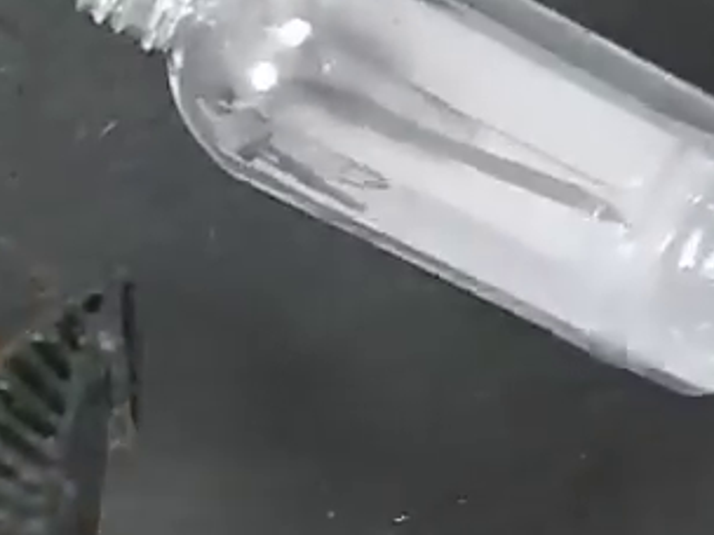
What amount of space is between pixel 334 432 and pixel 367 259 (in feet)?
0.128

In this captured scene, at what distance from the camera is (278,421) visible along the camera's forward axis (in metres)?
0.207

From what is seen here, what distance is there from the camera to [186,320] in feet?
0.637

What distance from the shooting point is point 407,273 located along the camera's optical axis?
19.1 cm

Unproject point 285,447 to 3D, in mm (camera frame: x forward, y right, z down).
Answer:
(211, -14, 35)

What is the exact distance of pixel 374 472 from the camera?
215 mm

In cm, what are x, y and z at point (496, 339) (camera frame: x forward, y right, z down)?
(20.0, 2.5, 1.3)

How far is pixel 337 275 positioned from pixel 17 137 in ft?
0.199

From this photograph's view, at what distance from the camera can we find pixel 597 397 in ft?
0.684

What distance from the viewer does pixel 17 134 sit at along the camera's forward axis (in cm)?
17.3

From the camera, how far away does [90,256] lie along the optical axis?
186 millimetres

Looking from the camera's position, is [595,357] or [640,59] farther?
[595,357]

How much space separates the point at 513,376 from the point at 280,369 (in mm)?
43

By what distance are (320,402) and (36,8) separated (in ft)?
0.297

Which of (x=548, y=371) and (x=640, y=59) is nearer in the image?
(x=640, y=59)

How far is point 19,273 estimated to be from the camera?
7.38 inches

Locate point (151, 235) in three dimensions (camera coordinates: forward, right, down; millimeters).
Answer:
(185, -36, -5)

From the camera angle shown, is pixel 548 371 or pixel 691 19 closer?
pixel 691 19

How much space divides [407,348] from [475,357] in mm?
13

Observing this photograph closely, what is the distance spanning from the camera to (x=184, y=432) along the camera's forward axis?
0.208 m
